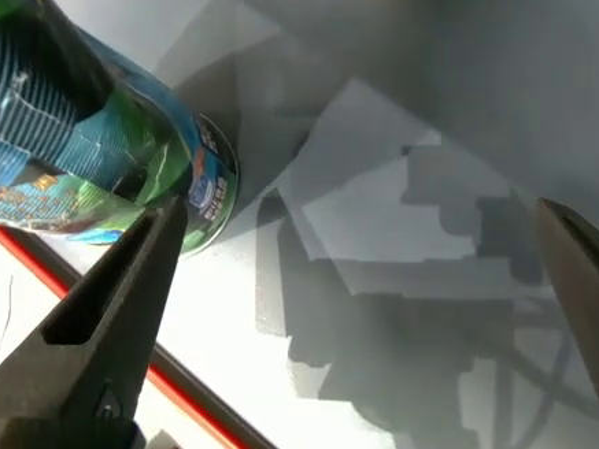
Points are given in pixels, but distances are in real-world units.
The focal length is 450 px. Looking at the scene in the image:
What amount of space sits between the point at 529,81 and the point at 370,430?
0.555 feet

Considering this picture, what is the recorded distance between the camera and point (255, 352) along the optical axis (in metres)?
0.193

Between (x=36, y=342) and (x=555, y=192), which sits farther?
(x=555, y=192)

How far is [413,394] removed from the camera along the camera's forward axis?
0.580ft

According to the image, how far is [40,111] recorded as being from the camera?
0.296 feet

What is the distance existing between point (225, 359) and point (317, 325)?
0.043m

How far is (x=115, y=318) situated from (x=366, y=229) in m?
0.129

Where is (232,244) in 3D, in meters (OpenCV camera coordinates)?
(-0.030, 0.009, 0.206)

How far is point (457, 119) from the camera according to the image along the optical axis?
20.1 cm

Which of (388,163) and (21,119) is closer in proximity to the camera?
(21,119)

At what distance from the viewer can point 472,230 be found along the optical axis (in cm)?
18.9

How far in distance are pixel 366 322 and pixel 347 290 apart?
0.050 feet

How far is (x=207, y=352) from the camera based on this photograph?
197 mm

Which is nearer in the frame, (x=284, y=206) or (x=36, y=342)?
(x=36, y=342)

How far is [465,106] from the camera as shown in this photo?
201mm

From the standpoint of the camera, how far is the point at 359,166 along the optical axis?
0.664ft

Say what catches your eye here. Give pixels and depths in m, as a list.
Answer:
- can (44,129): 0.093 m

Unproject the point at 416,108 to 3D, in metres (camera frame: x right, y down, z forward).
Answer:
(0.054, -0.054, 0.205)
